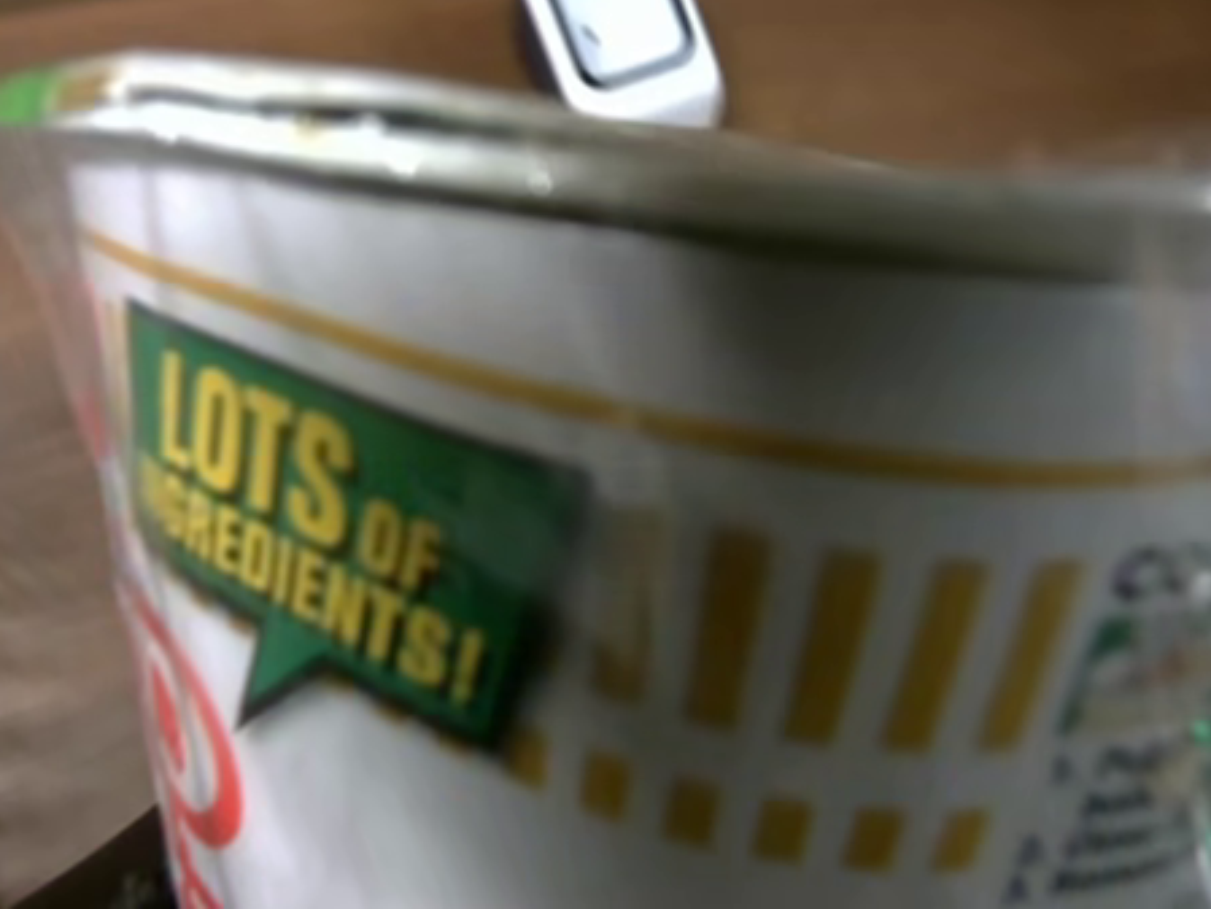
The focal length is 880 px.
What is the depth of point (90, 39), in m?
0.49
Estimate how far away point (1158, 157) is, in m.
0.58
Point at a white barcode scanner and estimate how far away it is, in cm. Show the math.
Pixel: (621, 55)
Edge pixels: (527, 32), (705, 32)
Span in the image = 705 - 527 = 178 px
Real span ≈ 9.6 cm
Depth = focal length * real span / span in the image = 880 * 9.6 / 178 = 47.5 cm
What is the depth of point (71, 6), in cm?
49.2
